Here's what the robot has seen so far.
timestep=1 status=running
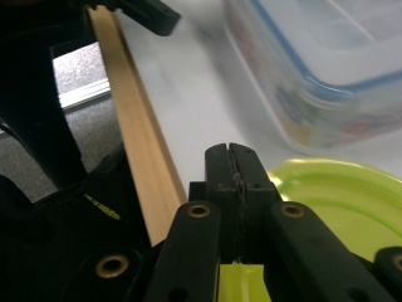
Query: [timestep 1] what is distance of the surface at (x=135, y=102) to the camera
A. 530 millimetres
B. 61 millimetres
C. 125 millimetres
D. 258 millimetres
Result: D
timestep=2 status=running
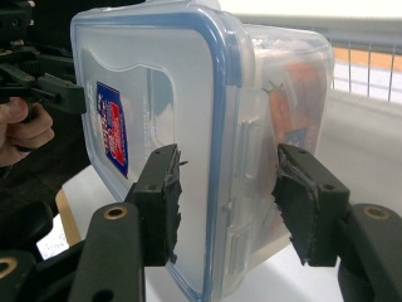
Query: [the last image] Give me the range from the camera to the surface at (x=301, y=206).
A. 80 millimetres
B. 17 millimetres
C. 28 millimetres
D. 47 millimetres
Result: A
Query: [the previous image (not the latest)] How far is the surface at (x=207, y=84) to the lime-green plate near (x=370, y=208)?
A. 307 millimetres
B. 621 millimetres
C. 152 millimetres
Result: C
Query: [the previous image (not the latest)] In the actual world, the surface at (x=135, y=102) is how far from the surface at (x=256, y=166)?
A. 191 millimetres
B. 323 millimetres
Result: A
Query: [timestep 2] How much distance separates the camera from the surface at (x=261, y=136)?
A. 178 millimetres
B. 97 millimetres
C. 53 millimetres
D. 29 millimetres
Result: B
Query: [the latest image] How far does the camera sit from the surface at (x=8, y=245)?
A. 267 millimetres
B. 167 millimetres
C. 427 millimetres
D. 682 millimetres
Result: C
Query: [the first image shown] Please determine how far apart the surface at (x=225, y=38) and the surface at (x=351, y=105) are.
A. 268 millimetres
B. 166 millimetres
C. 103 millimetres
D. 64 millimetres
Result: B
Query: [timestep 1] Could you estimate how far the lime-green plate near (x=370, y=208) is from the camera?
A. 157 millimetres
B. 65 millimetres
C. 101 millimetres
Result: A
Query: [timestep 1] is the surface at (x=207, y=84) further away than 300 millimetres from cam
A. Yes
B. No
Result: B
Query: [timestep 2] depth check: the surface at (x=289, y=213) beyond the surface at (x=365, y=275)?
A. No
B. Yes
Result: B
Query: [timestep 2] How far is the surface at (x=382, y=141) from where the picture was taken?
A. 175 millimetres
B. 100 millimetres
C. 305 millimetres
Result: C
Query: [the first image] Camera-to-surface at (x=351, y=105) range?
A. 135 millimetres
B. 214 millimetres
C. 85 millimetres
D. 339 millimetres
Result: A
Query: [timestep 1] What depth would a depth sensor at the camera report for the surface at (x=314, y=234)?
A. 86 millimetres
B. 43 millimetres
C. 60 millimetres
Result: C
